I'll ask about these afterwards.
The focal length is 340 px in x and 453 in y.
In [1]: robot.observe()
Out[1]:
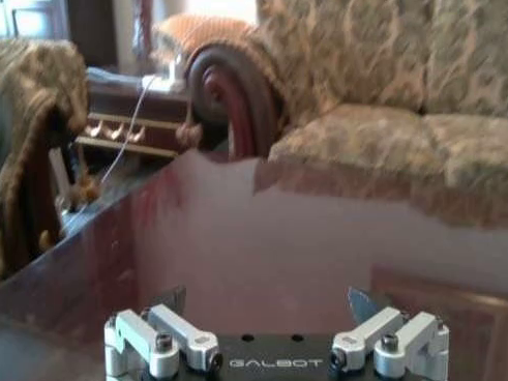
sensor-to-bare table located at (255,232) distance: 468 millimetres
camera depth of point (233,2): 1923 millimetres
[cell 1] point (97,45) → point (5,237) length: 1601 millimetres
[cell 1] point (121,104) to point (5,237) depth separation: 640 millimetres
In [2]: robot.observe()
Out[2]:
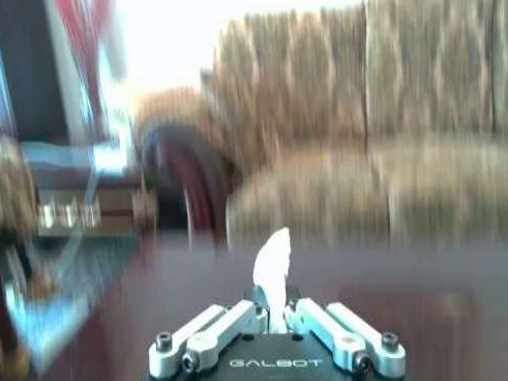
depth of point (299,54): 1562 millimetres
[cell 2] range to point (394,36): 1489 millimetres
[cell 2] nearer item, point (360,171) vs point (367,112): point (360,171)
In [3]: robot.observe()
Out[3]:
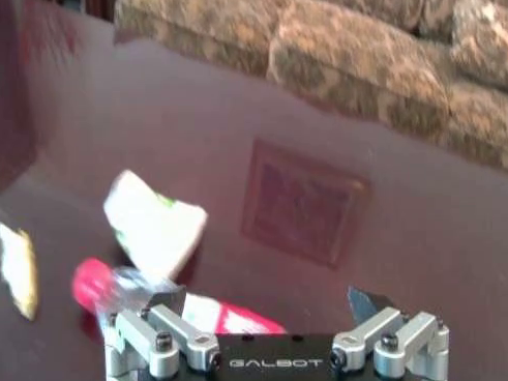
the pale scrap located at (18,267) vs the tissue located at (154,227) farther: the tissue
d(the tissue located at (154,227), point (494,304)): 405 millimetres
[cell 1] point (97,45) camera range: 2068 millimetres
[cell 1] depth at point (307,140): 1069 millimetres
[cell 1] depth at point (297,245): 440 millimetres
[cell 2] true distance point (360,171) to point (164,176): 699 millimetres
